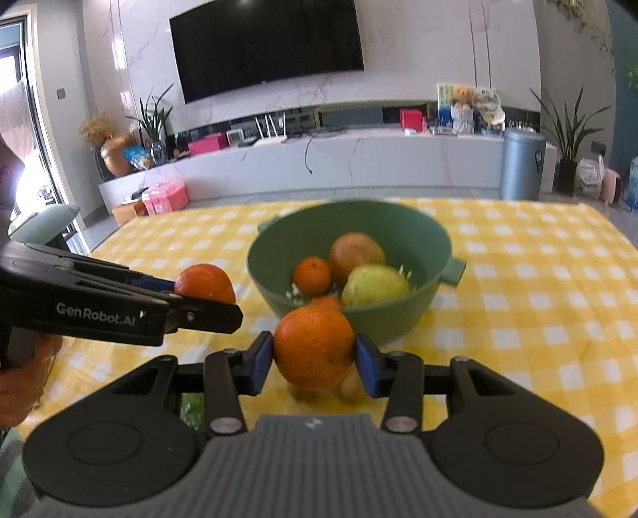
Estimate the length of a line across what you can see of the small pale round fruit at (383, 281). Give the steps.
Actual size ≈ 5.7 cm
Edges: (343, 288), (405, 278)
Size in pixels = √((405 - 343)² + (288 - 278)²) = 63 px
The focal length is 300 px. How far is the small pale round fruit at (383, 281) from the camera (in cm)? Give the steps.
Depth = focal length · actual size / size in pixels = 300 · 5.7 / 63 = 27.1 cm
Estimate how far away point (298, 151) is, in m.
1.642
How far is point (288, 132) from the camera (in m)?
1.790
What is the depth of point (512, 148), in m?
1.195
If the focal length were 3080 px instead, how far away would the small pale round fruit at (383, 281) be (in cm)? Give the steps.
Depth = focal length · actual size / size in pixels = 3080 · 5.7 / 63 = 278.7 cm
